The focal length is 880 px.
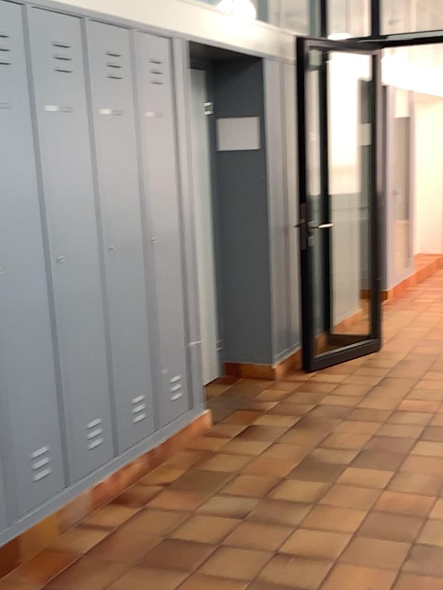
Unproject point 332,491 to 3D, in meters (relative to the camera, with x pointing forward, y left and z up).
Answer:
(4.09, -0.52, -0.93)

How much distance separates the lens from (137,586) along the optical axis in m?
3.25

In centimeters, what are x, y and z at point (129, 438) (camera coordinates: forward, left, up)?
(439, 46, -72)

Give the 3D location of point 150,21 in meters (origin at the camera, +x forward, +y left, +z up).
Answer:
(4.43, 0.35, 1.34)

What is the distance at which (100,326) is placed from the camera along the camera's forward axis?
411 cm

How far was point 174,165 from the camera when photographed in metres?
4.78

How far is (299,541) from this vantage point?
3.58 metres

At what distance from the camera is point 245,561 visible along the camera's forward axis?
341 cm

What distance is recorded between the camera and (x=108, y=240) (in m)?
4.16

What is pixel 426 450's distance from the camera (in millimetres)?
4588

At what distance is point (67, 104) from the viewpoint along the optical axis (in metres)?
3.83

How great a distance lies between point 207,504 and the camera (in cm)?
401
